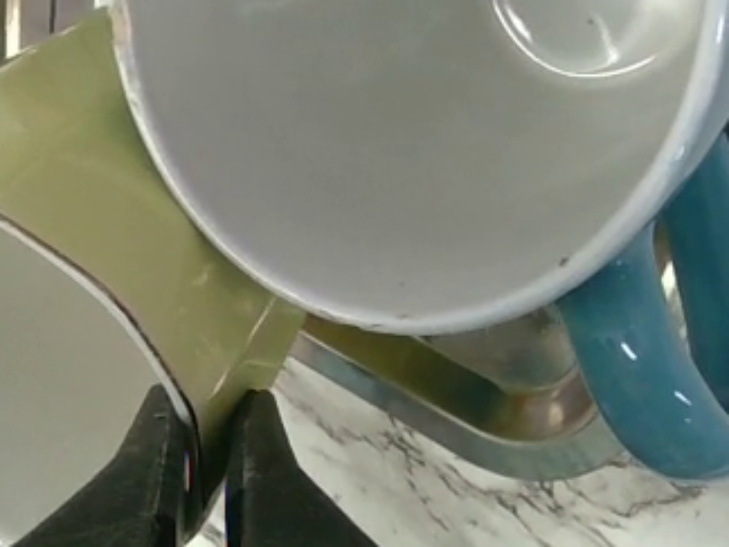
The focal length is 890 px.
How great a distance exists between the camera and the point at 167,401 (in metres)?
0.13

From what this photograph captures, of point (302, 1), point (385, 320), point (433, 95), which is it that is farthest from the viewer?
point (433, 95)

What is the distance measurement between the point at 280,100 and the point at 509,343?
0.11 meters

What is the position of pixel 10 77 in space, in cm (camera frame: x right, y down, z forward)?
(-5.8, -3.2, 14.0)

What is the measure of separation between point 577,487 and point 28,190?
170mm

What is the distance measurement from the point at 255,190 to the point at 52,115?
34 mm

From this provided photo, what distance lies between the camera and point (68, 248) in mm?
114

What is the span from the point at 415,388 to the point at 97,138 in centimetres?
13.4

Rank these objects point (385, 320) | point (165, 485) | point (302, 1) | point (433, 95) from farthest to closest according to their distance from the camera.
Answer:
point (433, 95) → point (302, 1) → point (385, 320) → point (165, 485)

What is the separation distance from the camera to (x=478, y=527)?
0.26 metres

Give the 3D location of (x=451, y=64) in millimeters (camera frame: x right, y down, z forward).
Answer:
(17, -42, 182)

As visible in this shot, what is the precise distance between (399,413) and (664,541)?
0.243 feet

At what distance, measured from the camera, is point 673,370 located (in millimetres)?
119

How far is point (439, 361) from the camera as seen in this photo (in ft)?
0.80

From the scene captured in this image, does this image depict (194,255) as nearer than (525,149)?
Yes

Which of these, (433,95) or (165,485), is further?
(433,95)

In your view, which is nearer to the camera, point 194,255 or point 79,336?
point 194,255

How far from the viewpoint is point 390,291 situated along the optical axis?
12.3cm

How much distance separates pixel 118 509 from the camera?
9.0cm

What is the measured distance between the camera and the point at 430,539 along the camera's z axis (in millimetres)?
270

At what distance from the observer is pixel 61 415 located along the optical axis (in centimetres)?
16.7

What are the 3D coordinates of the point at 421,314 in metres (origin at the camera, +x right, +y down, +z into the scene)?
(0.007, 0.005, 0.116)

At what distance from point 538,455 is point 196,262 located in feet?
0.42
